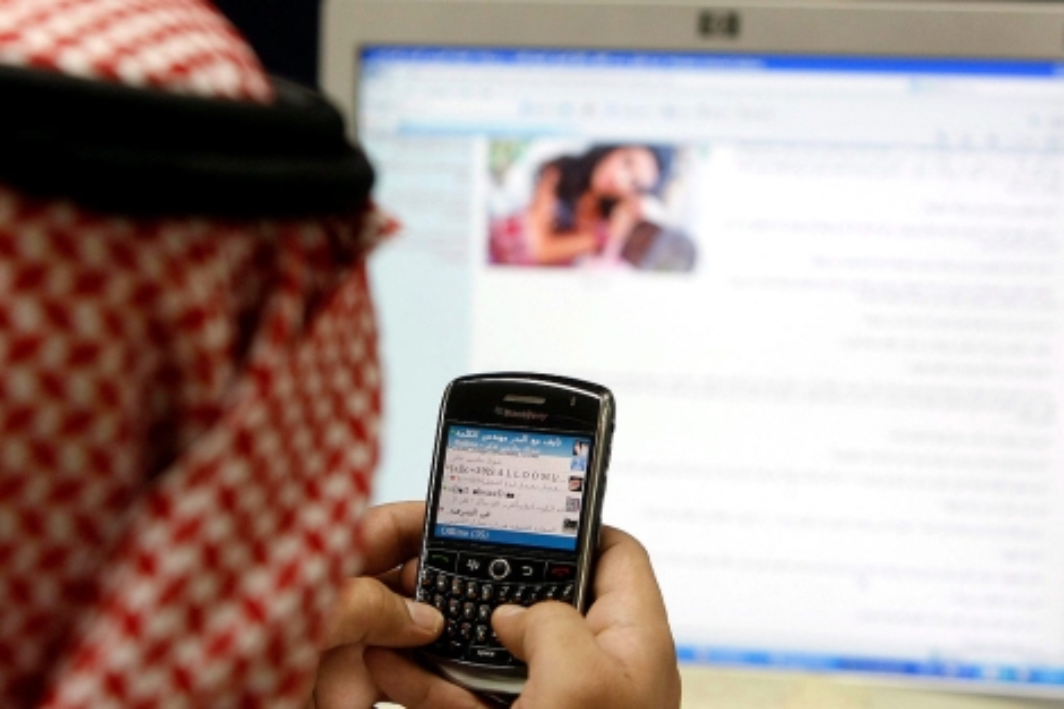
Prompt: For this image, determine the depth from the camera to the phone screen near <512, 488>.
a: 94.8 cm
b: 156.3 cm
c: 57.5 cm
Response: c

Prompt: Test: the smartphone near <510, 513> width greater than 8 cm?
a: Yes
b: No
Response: b

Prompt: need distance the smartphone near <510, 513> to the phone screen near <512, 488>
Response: 0.8 cm.

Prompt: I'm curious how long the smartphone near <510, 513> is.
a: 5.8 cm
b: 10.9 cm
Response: b

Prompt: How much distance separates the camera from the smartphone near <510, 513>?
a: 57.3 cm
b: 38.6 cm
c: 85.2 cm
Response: a

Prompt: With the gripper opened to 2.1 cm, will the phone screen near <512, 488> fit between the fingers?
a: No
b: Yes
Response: a

